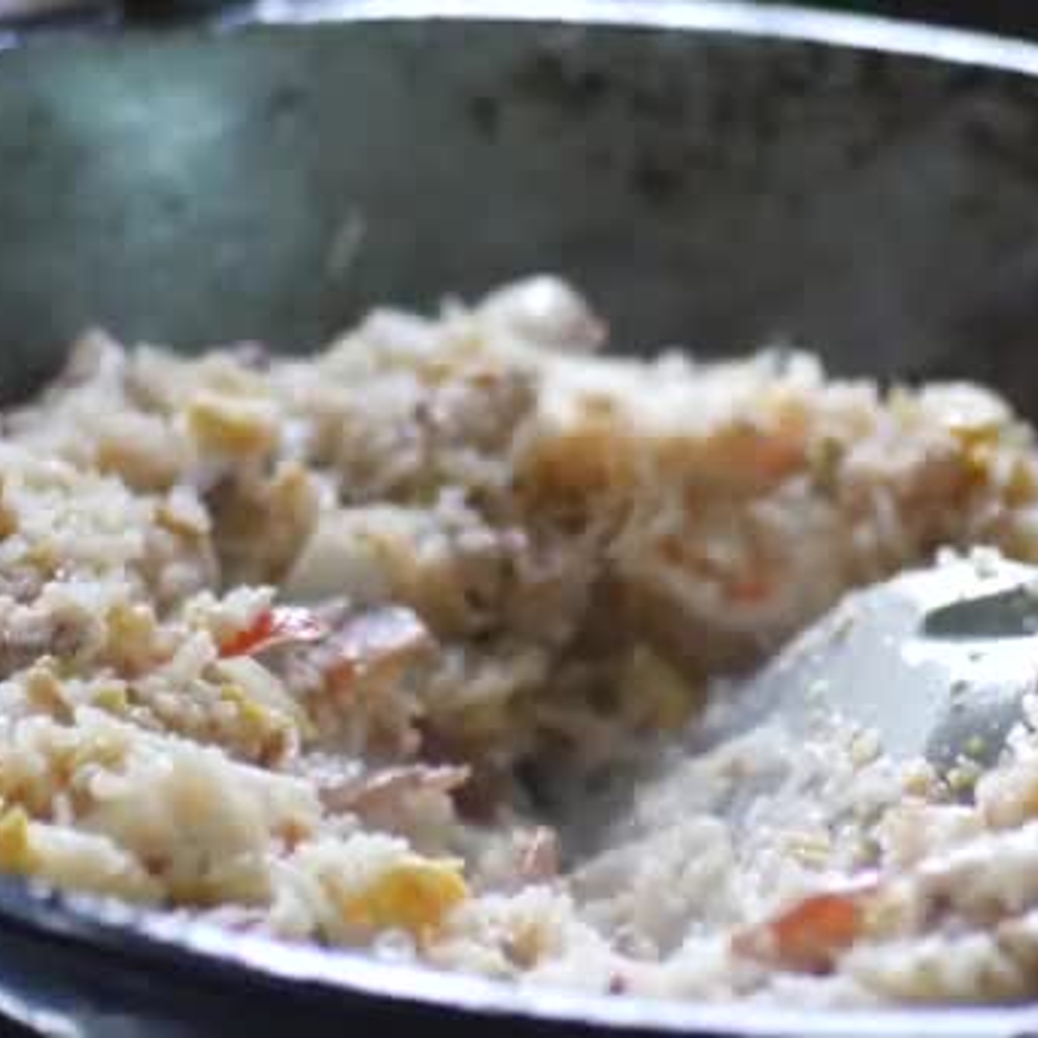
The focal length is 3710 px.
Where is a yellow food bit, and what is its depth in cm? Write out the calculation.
Location: (411, 896)
Edges: (347, 915), (465, 884)
Size in the image = √((465 - 347)² + (915 - 884)²) = 122 px
True size ≈ 2.1 cm
Depth = focal length · true size / size in the image = 3710 · 2.1 / 122 = 63.9 cm
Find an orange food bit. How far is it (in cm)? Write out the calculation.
Location: (808, 933)
Edges: (745, 954), (863, 915)
Size in the image = √((863 - 745)² + (954 - 915)²) = 124 px
True size ≈ 2.1 cm
Depth = focal length · true size / size in the image = 3710 · 2.1 / 124 = 62.8 cm
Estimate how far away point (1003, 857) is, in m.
0.609
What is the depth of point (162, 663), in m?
0.706
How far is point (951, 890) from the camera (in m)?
0.610
